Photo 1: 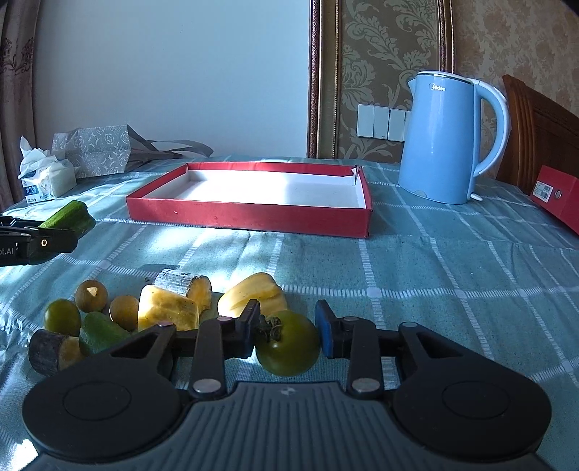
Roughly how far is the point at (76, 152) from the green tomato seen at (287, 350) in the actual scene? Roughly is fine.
~29 inches

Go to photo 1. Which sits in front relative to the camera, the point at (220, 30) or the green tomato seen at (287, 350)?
The green tomato seen at (287, 350)

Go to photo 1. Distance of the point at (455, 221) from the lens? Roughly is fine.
~14 inches

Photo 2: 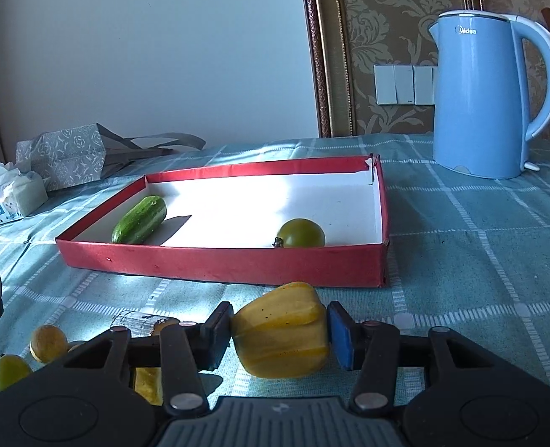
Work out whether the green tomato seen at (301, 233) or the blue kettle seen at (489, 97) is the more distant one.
The blue kettle

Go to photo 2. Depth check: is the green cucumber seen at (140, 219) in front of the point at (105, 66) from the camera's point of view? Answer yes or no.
Yes

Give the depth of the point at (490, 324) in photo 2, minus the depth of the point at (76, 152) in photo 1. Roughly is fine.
-14 inches

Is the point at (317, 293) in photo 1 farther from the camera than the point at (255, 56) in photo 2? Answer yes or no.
No

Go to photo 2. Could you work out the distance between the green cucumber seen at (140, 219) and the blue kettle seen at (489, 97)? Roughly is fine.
~17 inches

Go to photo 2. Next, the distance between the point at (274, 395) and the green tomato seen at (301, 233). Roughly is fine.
~5 inches

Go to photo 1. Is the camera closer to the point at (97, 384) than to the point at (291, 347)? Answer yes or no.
Yes

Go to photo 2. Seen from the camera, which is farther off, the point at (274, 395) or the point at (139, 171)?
The point at (139, 171)

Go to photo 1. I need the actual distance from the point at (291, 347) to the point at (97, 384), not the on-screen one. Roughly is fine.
~3 inches

